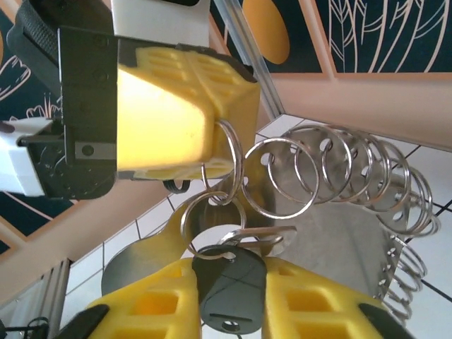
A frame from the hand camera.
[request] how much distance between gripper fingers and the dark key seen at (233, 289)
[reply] 0.6cm.
